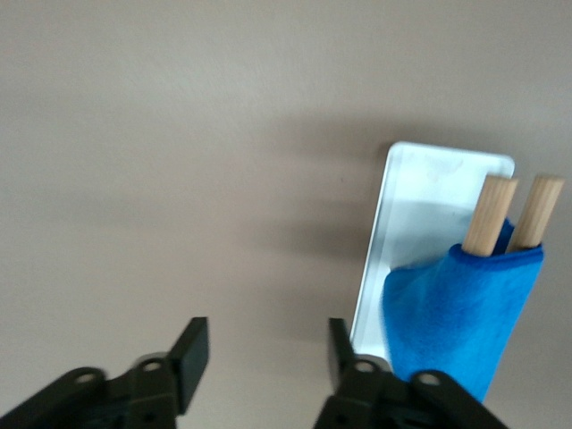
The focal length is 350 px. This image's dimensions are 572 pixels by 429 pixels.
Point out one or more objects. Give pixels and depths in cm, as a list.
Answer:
- tray (421, 192): 31.4 cm
- rods (490, 215): 18.6 cm
- towel (461, 316): 21.2 cm

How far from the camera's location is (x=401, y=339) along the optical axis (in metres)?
0.26

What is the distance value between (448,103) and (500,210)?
151mm

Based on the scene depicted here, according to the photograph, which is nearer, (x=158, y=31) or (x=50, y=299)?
(x=158, y=31)

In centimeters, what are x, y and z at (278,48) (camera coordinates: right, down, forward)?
(-0.9, -14.7, 30.0)

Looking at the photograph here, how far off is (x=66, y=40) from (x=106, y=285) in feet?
0.81

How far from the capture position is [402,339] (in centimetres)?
25.6

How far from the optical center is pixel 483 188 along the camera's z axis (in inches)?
7.37

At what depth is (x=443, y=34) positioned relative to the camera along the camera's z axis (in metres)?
0.28

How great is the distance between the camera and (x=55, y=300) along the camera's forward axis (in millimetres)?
394

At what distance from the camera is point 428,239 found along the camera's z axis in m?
0.33

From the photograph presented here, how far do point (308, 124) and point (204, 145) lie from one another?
0.331ft

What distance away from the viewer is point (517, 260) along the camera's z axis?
20.1cm

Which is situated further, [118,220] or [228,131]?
[118,220]

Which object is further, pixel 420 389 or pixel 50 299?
pixel 50 299

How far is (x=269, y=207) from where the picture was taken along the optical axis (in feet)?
1.11

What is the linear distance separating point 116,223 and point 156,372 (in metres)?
0.29

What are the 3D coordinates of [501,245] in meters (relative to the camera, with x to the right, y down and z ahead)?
(0.140, 0.018, 0.226)
